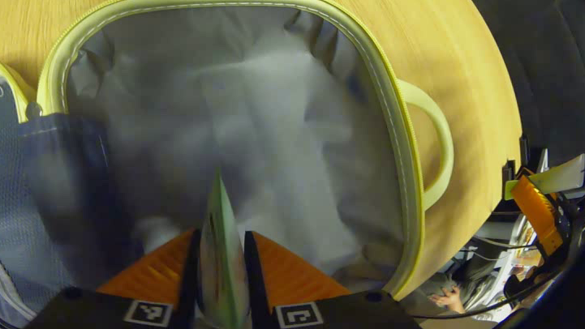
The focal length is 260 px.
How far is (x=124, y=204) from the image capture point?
0.152 metres

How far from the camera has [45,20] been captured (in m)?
0.116

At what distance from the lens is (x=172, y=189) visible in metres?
0.171

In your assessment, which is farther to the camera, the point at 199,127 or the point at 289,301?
the point at 199,127

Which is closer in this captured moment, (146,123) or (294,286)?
(294,286)

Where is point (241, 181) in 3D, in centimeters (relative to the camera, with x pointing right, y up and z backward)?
(-3.9, -1.5, -19.6)

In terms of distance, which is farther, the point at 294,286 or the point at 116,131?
the point at 116,131

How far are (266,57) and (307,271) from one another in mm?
178

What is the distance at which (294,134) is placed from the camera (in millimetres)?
213

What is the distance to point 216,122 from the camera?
186 millimetres

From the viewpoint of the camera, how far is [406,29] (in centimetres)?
30.5

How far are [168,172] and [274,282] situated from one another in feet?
0.393

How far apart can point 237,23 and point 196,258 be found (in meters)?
0.181

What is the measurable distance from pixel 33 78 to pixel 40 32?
0.054 metres

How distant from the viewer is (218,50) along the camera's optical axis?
6.87 inches

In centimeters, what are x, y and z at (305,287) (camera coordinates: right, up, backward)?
(0.8, -5.6, -9.5)

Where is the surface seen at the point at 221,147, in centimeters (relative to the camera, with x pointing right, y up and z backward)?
(-5.3, 1.4, -18.8)

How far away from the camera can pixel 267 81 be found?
0.655 ft

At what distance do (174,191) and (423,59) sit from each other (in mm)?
371

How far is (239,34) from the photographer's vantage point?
0.173m

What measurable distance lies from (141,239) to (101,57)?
0.150 metres
